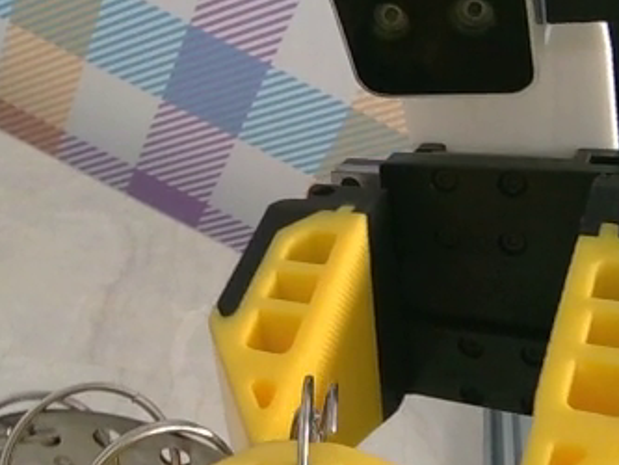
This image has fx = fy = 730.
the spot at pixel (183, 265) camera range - 677 millimeters
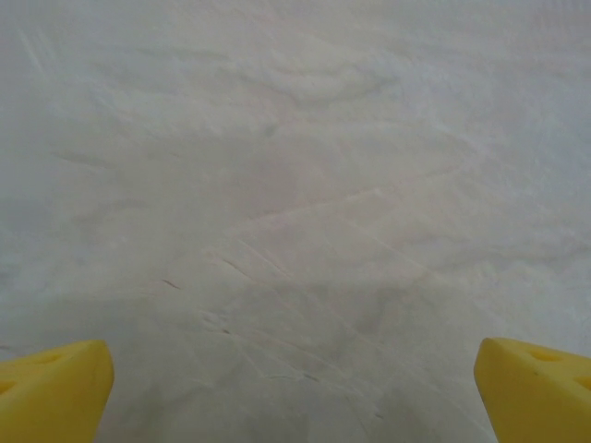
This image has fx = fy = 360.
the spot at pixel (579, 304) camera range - 139 millimeters
